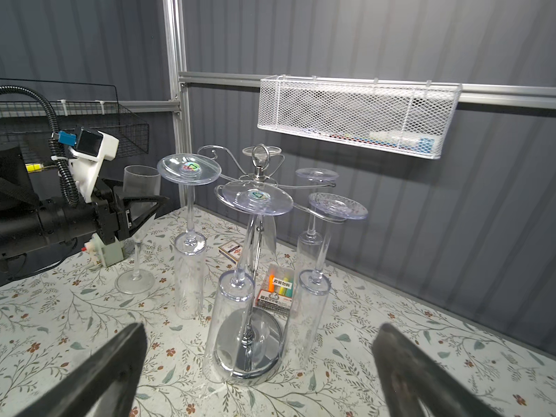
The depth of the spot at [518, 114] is 45.4 centimetres.
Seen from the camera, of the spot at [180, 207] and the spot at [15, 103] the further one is the spot at [180, 207].
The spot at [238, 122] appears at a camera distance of 77.0 centimetres.
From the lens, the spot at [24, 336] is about 42.5 centimetres away.
